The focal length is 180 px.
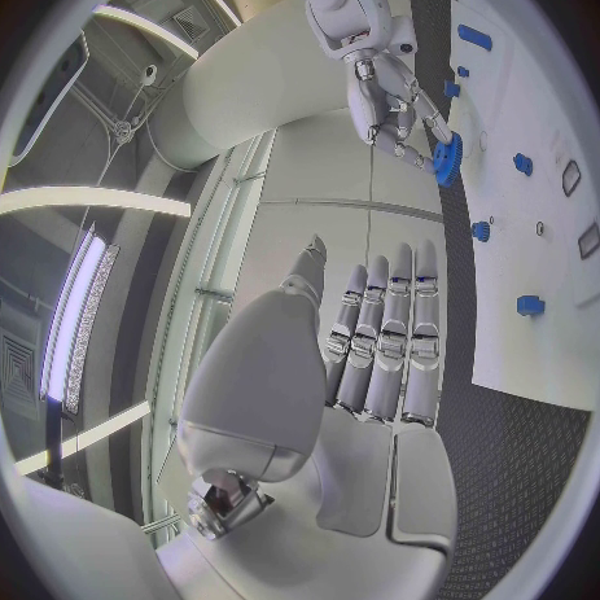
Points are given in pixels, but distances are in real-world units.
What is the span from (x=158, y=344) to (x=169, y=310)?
31.3 centimetres

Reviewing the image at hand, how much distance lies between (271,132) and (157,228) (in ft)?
5.99

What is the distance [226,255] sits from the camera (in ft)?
6.10

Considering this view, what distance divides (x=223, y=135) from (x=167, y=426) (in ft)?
8.49

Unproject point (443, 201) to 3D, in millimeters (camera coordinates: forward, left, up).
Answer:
(282, -307, 170)

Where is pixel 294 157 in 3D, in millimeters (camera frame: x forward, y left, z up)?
(1322, 43, 973)

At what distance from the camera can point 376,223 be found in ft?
3.31

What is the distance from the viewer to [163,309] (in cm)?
153.5

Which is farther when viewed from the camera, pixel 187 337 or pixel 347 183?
pixel 187 337

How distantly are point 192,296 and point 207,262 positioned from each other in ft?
1.21

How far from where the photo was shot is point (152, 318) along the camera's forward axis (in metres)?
1.56

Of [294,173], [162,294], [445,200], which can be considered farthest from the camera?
[162,294]

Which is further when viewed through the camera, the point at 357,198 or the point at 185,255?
the point at 185,255

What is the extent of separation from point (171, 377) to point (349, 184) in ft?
7.53

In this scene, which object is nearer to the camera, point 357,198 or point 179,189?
point 357,198

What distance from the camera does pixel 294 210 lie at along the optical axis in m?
1.22

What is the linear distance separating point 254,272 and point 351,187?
840mm

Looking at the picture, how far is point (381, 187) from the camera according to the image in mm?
1032

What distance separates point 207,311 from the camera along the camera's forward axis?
181.4cm

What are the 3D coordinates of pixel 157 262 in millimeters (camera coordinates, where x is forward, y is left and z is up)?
(1734, 1750, 380)

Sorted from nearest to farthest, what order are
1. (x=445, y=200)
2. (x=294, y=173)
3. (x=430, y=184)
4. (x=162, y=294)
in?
1. (x=445, y=200)
2. (x=430, y=184)
3. (x=294, y=173)
4. (x=162, y=294)

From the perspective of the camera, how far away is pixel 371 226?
40.08 inches

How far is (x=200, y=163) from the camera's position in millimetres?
1666
